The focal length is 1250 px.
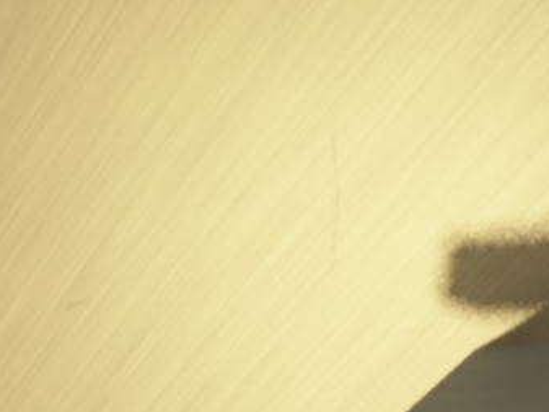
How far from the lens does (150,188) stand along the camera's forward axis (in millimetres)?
158

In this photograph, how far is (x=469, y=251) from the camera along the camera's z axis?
0.451ft

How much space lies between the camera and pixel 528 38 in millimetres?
128

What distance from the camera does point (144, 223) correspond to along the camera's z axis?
0.160m

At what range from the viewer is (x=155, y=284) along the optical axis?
6.38 inches
